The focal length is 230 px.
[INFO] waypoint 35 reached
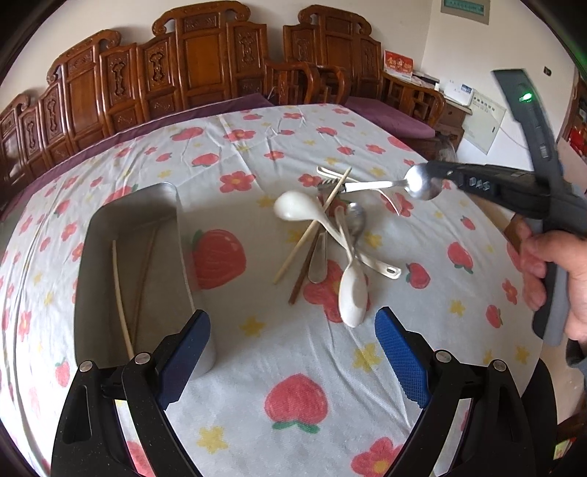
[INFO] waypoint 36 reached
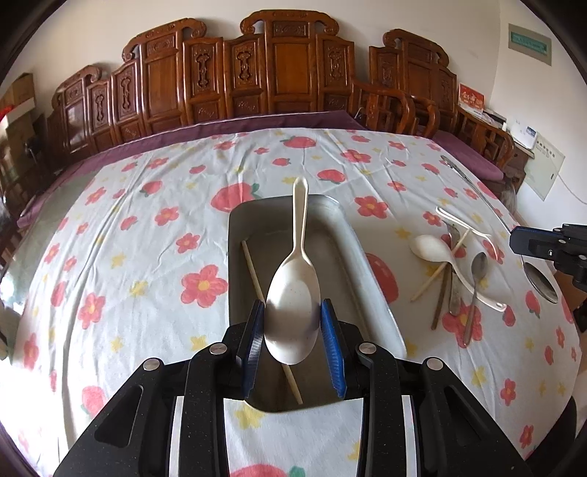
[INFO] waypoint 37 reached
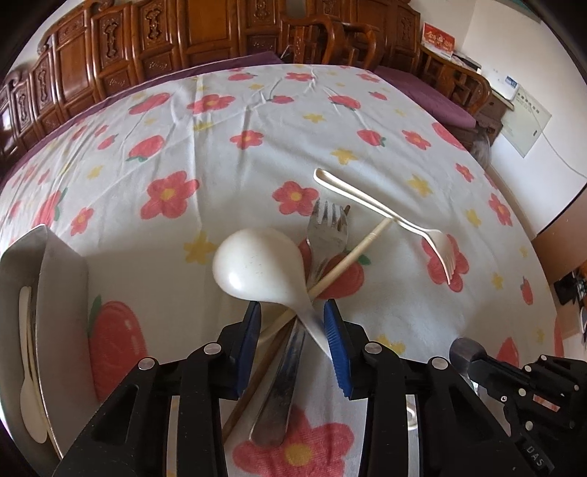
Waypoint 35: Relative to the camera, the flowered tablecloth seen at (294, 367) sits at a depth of 16.9 cm.
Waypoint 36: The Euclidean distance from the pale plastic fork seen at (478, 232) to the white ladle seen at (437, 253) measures 16.4 cm.
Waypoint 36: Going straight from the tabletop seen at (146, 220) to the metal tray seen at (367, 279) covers 32.8 cm.
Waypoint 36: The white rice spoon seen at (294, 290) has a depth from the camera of 11.8 cm.
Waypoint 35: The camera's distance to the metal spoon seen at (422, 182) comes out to 20.2 cm.
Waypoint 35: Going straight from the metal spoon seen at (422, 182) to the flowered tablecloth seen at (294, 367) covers 21.8 cm.
